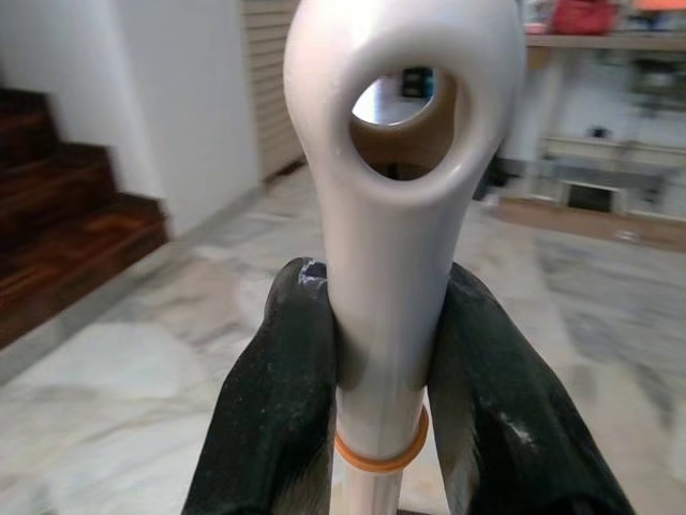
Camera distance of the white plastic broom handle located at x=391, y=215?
Around 6.0 centimetres.

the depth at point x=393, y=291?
Around 6.9 centimetres.

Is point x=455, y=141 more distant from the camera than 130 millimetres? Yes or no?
No.

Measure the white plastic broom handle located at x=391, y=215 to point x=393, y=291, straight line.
Around 1.4 centimetres.

